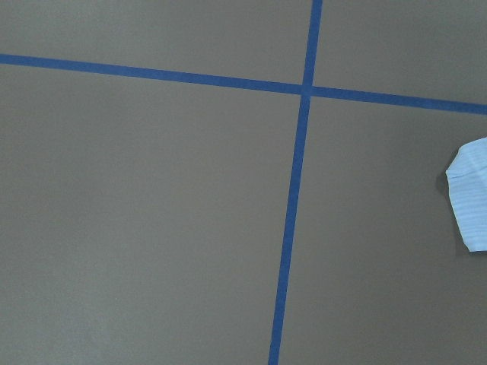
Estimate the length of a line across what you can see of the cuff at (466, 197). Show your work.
True size ≈ 9.9 cm
Edges: (466, 144), (466, 246)
Size in the image = 246 - 144 = 102 px
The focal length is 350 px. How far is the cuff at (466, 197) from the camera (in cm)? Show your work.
Distance from the camera = focal length × true size / size in the image = 350 × 9.9 / 102 = 34.0 cm
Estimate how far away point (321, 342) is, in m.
0.353
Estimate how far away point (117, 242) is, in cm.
36.4
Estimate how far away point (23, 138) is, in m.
0.368
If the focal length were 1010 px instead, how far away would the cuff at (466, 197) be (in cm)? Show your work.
Distance from the camera = focal length × true size / size in the image = 1010 × 9.9 / 102 = 98.0 cm
